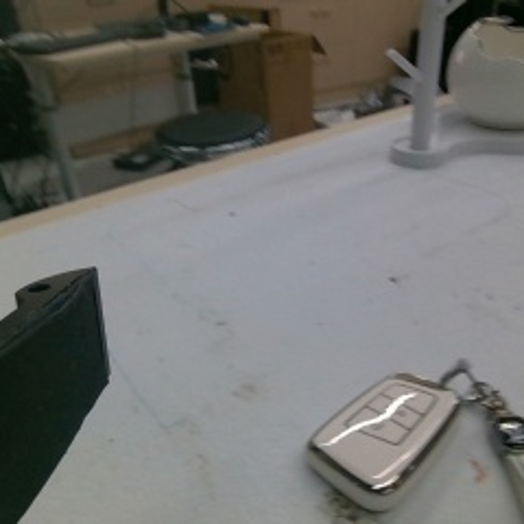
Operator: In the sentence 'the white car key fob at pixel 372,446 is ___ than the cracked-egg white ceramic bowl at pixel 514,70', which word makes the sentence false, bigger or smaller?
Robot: bigger
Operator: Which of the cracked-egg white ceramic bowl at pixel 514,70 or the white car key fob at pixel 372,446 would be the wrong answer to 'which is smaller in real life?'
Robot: the cracked-egg white ceramic bowl
